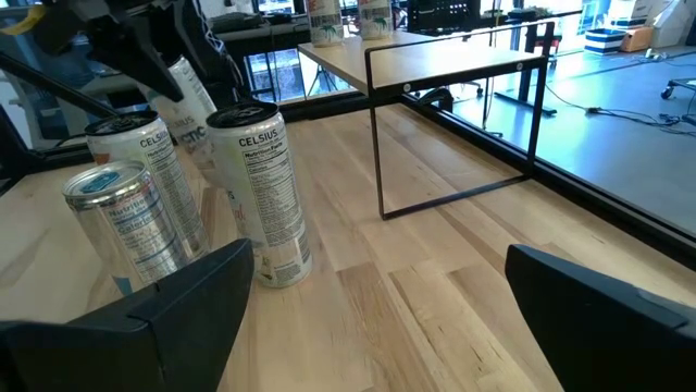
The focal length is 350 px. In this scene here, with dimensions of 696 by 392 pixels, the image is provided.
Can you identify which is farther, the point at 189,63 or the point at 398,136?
the point at 398,136

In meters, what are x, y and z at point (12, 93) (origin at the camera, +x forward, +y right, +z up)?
(1.614, -1.586, 0.476)

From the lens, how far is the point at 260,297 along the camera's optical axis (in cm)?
31.4

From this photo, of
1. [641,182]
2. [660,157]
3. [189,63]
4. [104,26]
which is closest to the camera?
[104,26]

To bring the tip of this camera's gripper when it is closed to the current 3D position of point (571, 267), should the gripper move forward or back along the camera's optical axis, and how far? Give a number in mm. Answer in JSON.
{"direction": "back", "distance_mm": 21}

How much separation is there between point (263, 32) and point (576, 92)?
3.399 m

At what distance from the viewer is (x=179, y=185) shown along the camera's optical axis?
1.006ft

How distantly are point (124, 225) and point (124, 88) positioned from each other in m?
0.930

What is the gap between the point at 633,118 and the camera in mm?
2734

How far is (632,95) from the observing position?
3.164 meters

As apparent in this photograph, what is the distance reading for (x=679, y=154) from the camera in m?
2.190

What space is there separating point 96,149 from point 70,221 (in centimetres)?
28.2

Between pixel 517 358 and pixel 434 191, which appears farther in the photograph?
pixel 434 191

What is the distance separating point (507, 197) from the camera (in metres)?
0.412

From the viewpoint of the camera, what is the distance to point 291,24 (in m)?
1.105

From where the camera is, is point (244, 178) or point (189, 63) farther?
point (189, 63)

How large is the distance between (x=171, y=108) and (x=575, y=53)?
5.516 metres

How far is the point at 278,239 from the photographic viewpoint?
0.294 m

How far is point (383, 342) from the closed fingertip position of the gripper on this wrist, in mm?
179

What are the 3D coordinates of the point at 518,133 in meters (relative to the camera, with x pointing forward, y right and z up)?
(2.704, 1.259, 0.483)

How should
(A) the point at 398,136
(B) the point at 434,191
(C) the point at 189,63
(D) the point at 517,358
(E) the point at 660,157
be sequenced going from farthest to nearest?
(E) the point at 660,157 → (A) the point at 398,136 → (B) the point at 434,191 → (C) the point at 189,63 → (D) the point at 517,358

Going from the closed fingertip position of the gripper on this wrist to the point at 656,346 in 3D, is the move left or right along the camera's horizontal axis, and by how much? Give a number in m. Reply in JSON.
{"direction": "right", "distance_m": 0.045}

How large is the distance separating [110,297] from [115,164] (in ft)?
0.502

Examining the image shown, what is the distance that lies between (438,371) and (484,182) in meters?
0.273

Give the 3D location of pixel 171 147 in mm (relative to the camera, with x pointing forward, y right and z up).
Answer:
(297, -156, 41)

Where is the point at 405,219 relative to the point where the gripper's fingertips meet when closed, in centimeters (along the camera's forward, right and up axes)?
(28.7, 4.6, -0.7)

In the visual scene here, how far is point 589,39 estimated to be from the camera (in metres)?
4.320
